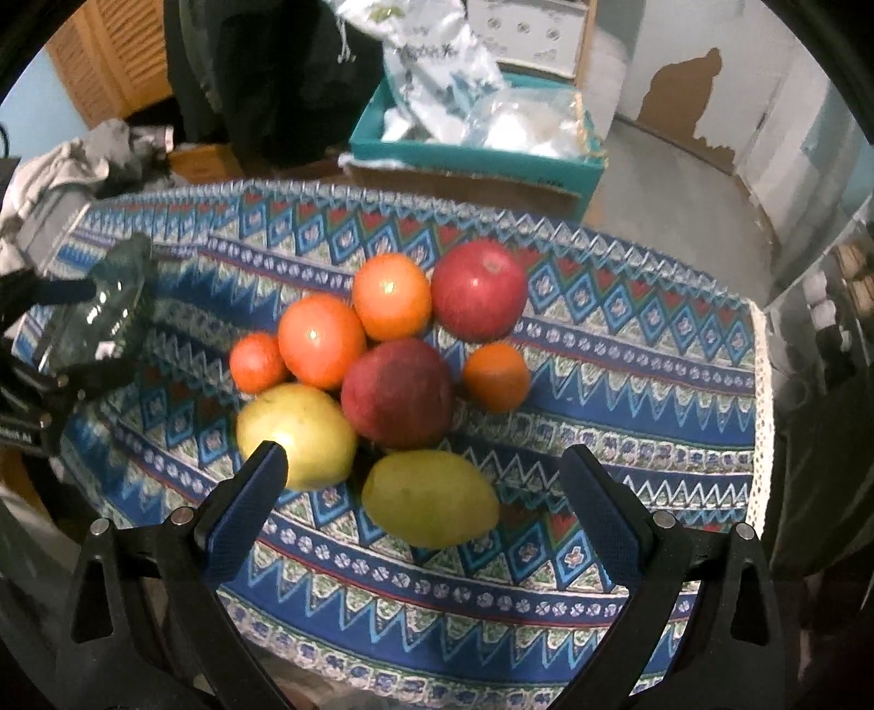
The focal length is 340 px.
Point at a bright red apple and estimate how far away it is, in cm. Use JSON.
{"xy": [481, 290], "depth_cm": 20.8}
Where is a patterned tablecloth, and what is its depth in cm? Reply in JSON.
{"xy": [629, 415], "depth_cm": 22.8}
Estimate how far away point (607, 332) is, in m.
0.252
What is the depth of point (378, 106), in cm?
43.6
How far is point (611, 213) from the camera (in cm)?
78.3
